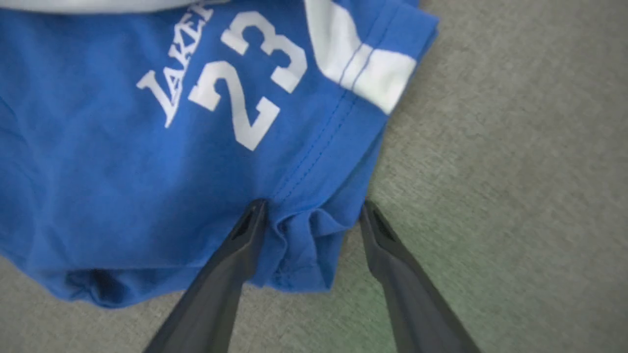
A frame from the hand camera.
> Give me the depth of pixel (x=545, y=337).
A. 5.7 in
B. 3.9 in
B.
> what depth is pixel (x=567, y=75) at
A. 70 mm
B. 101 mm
B.
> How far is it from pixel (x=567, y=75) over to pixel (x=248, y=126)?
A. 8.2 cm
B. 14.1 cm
B.
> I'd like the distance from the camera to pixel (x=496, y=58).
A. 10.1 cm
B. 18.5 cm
A.
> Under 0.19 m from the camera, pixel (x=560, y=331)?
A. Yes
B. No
A.
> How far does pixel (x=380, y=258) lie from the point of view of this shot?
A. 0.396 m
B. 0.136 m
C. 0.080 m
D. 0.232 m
C.
